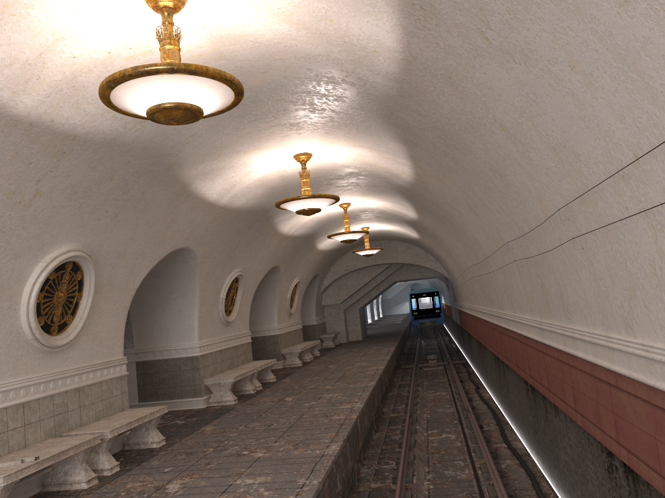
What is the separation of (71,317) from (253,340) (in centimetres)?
1014

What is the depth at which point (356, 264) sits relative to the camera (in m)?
23.2

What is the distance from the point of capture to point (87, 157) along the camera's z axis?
5.94 m

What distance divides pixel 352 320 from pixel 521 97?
22.2m

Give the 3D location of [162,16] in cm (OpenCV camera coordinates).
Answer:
(-123, -169, 418)

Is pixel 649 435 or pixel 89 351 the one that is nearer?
pixel 649 435

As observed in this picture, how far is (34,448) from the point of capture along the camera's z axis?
5.96 meters

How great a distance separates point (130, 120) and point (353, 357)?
12.8m

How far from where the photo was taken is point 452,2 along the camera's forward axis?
10.7ft

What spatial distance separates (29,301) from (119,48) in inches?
118

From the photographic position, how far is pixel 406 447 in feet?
32.4

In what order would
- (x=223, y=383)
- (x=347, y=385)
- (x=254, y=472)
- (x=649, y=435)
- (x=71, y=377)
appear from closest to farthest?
1. (x=649, y=435)
2. (x=254, y=472)
3. (x=71, y=377)
4. (x=223, y=383)
5. (x=347, y=385)

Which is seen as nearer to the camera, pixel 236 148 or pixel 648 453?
pixel 648 453

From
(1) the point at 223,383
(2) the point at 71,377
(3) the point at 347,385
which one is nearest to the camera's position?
(2) the point at 71,377

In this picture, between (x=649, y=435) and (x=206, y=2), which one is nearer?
(x=649, y=435)

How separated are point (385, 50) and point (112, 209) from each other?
409 cm

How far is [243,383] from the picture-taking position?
1210 centimetres

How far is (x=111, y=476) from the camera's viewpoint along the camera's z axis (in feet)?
21.2

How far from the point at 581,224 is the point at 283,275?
12975mm

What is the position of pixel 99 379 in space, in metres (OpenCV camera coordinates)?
(-3.04, 1.71, 7.53)

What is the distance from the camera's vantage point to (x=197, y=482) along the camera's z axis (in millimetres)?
5863

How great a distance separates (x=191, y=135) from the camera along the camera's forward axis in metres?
6.87

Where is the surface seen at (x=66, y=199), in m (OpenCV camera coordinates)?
(-2.83, -0.53, 6.13)
